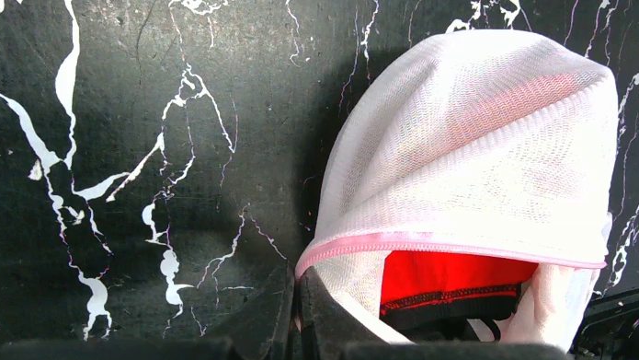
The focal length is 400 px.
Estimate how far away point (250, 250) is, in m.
0.203
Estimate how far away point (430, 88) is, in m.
0.142
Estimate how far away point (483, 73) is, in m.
0.147
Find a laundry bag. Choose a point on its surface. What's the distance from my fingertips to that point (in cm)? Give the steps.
Where the fingertips would meet: at (296, 272), depth ≈ 14.9 cm
Laundry bag: at (462, 229), depth ≈ 11.7 cm
Ahead = object depth - fingertip depth = 11.7 - 14.9 = -3.2 cm
Right of the fingertips ≈ 4.9 cm
Down from the fingertips ≈ -1.6 cm
Total distance = √(ahead² + right² + down²) = √((-3.2)² + 4.9² + (-1.6)²) = 6.1 cm
